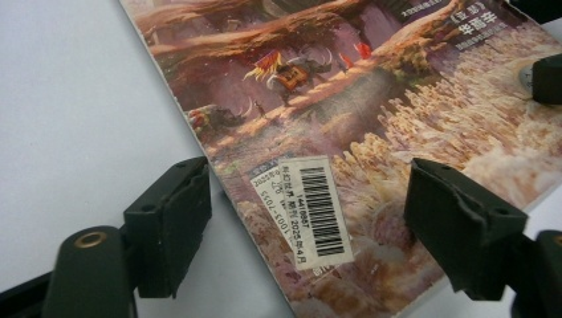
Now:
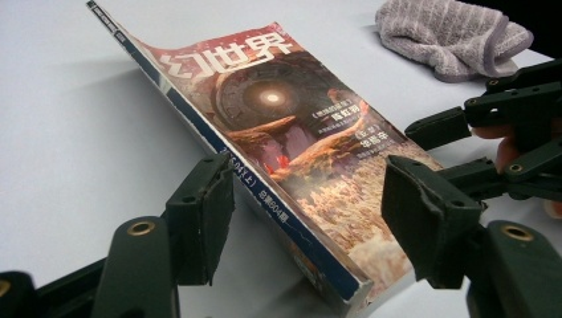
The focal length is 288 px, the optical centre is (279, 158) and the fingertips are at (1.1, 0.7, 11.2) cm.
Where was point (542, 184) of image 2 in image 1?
out of view
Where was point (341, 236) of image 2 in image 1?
[452, 146]
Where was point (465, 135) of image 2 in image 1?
out of view
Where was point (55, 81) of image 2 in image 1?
out of view
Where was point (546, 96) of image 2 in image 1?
out of view
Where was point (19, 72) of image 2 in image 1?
out of view
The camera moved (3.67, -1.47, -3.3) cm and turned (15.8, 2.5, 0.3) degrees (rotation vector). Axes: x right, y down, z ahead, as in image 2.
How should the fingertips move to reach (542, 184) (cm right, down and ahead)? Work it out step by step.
Match in image 1: out of view, so can't triangulate
Depth ≈ 13.6 cm
Right of the camera ≈ 12.6 cm
Down from the camera ≈ 1.3 cm
From the fingertips = (right, down, depth) - fingertips = (12.6, 1.3, 13.6) - (1.1, 0.7, 11.2) = (11.5, 0.6, 2.4) cm
Between the fingers? no
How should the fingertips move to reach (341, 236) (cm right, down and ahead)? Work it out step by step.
Match in image 1: (452, 146)
Lens distortion: small
Corrected for the turn = (452, 146) rotated by (-15.8, -2.5, -0.3) degrees = (440, 225)
Disparity in x = 440 - 341 = 99 px
Pixels from centre = 440 - 279 = 161 px
Depth = (focal length × move right - pixels from centre × move ahead) / disparity = (288 × 3.67 - 161 × (-3.3)) / 99 = (1056.96 - (-531.3)) / 99 = 1588.26 / 99 = 16.0 cm
Right of the camera = (x - centre x) × depth / focal length = (341 - 279) × 16.0 / 288 = 3.4 cm
Down from the camera = (y - centre y) × depth / focal length = (236 - 158) × 16.0 / 288 = 4.3 cm
From the fingertips = (right, down, depth) - fingertips = (3.4, 4.3, 16.0) - (1.1, 0.7, 11.2) = (2.3, 3.6, 4.8) cm
Between the fingers? no
